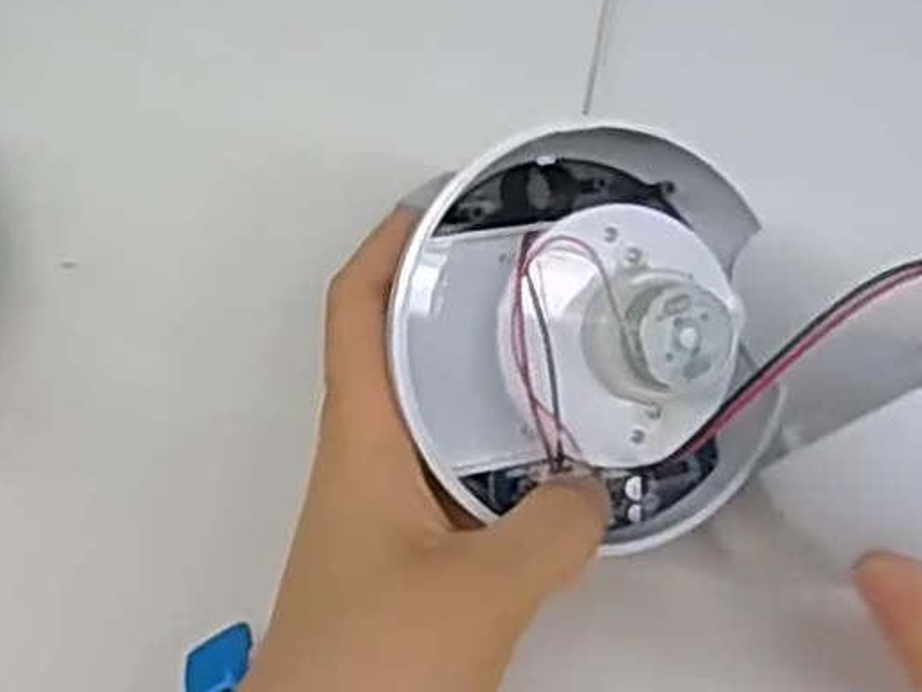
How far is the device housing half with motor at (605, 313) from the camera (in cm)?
31.8
